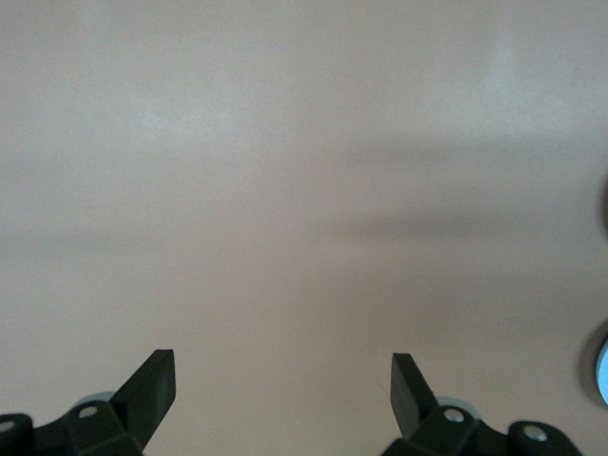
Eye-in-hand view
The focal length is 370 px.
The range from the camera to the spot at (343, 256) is 0.525 metres.
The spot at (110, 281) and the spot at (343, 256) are 0.341 metres apart.
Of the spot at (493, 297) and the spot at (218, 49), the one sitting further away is the spot at (493, 297).
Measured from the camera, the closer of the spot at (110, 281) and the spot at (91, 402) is the spot at (91, 402).
